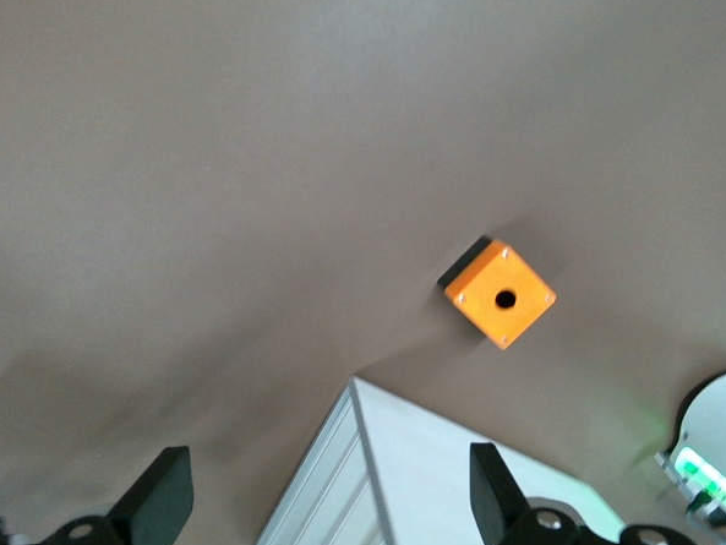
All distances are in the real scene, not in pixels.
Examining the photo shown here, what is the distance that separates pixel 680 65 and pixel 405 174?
0.966ft

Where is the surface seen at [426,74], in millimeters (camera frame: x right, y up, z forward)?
(60, 188, 451)

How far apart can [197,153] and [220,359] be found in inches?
8.43

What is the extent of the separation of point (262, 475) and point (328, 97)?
0.426m

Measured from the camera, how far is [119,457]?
526 mm

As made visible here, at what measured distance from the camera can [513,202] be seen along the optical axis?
1.618ft

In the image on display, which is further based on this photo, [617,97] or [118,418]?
[118,418]

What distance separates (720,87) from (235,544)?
74.5 centimetres

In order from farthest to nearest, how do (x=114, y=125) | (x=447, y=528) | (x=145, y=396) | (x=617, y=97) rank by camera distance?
(x=145, y=396) → (x=617, y=97) → (x=114, y=125) → (x=447, y=528)

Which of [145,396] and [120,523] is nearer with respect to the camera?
[120,523]

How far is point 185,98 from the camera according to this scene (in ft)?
1.428

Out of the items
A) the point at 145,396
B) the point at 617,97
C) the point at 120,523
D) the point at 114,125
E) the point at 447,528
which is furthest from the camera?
the point at 145,396

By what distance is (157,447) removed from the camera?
52.7 centimetres

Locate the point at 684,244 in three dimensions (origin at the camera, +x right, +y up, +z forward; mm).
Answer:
(360, 31, 527)

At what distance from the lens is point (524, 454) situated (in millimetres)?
581

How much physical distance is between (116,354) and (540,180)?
0.478 meters

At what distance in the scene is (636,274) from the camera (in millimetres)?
531

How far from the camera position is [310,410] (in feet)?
1.753

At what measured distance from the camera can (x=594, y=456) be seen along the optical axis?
23.36 inches

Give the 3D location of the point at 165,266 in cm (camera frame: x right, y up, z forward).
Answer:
(-19.8, 0.6, 47.4)

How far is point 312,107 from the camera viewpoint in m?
0.449

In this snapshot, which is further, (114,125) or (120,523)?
(114,125)

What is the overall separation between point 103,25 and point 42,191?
0.162 meters
